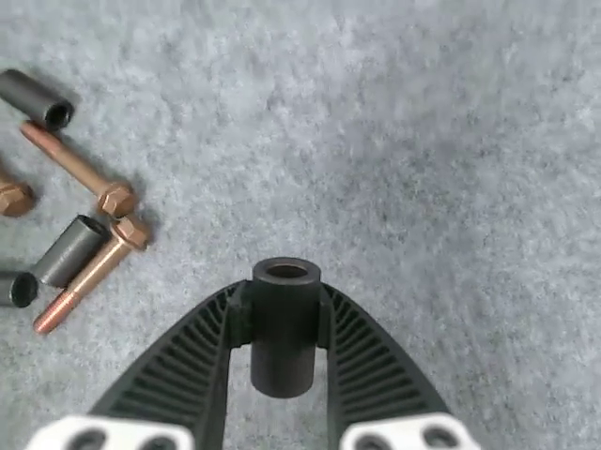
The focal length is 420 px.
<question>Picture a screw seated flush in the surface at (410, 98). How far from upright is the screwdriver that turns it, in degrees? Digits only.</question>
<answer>0</answer>
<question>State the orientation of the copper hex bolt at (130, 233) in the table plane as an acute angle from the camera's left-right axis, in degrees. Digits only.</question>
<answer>40</answer>
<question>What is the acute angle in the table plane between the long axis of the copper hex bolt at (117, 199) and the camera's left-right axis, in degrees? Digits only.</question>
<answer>41</answer>
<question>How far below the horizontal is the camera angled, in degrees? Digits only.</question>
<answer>83</answer>
